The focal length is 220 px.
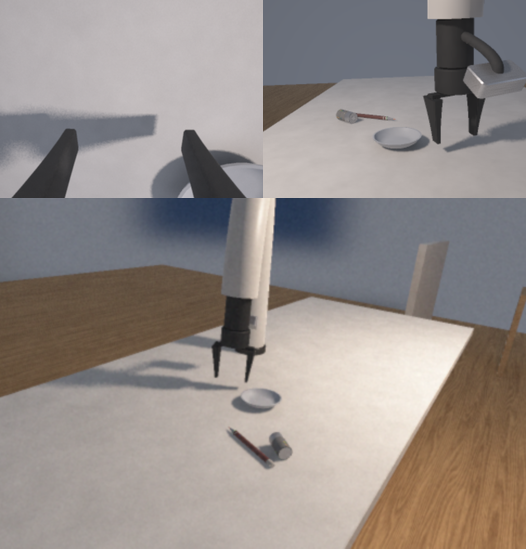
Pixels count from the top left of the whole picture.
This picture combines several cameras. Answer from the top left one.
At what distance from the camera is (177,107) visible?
5.61 inches

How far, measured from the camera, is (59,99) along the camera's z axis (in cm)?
14.2

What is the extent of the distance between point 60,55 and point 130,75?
4.3 centimetres

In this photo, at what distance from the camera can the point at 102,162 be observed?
0.170m

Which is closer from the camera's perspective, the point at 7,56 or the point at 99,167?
the point at 7,56

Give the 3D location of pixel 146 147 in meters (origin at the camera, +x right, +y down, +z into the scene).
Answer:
(0.011, 0.036, 0.161)

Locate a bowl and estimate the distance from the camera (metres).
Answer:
(244,180), 0.170 metres

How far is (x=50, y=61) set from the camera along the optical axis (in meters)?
0.129

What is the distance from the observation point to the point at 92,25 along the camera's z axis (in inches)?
4.63

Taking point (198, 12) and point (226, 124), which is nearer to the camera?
point (198, 12)

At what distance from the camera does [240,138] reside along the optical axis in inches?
6.06

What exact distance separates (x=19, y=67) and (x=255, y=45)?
0.453 feet

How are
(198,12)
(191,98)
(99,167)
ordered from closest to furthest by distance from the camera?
(198,12), (191,98), (99,167)

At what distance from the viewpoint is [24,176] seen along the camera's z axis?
0.182m

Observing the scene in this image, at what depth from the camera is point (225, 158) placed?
0.164 m

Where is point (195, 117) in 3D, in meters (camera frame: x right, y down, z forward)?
(0.043, 0.012, 0.146)

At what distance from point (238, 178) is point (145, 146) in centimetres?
7.7

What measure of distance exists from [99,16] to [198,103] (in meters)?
0.081
